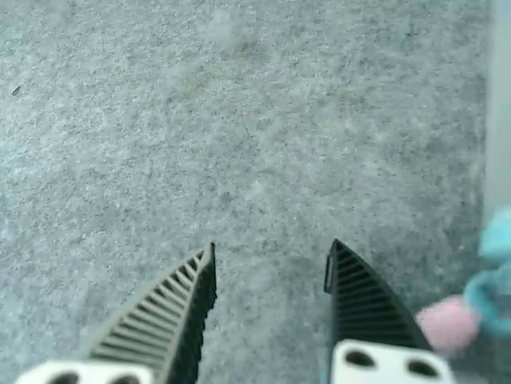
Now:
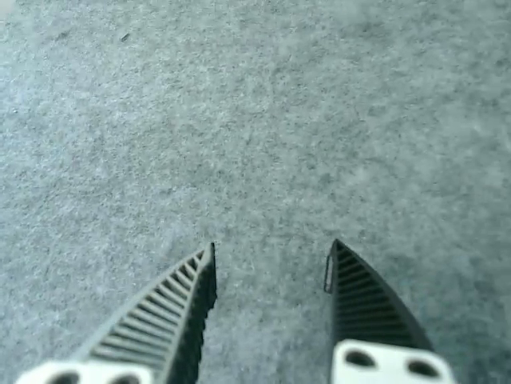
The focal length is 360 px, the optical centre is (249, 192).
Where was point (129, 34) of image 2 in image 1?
[20, 87]
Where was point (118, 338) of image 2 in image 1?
on the gripper
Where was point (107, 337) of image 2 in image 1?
on the gripper
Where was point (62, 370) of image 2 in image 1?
on the gripper
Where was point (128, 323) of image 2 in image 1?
on the gripper
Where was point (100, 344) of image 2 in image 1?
on the gripper
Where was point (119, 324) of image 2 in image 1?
on the gripper
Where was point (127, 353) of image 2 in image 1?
on the gripper
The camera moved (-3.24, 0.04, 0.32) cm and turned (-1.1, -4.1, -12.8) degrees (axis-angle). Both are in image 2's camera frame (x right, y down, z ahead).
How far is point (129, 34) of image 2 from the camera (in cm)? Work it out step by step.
In image 1: (20, 87)
Lens distortion: small
Corrected for the turn = (20, 87) rotated by (1.1, 4.1, 12.8) degrees = (81, 40)
Disparity in x = 81 - 129 = -48 px
Pixels from centre = 81 - 249 = -168 px
Depth = (focal length * move right - pixels from centre * move ahead) / disparity = (360 * (-3.24) - (-168) * 0.32) / (-48) = (-1166.4 - (-53.76)) / (-48) = -1112.64 / (-48) = 23.2 cm
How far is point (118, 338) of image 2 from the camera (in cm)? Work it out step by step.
In image 1: it moves with the camera, so can't triangulate
Depth ~ 8.3 cm
